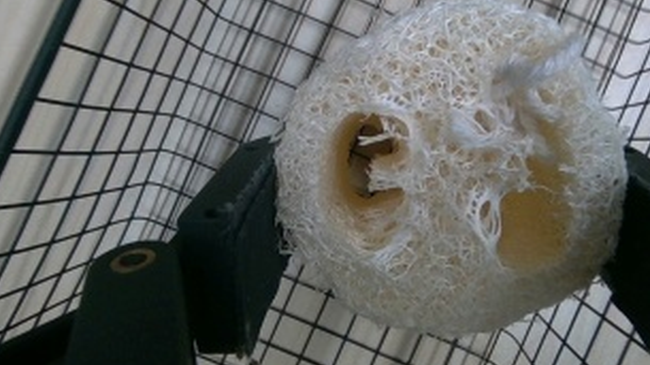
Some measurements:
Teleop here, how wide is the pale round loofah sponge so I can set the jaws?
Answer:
0.060 meters, roughly.
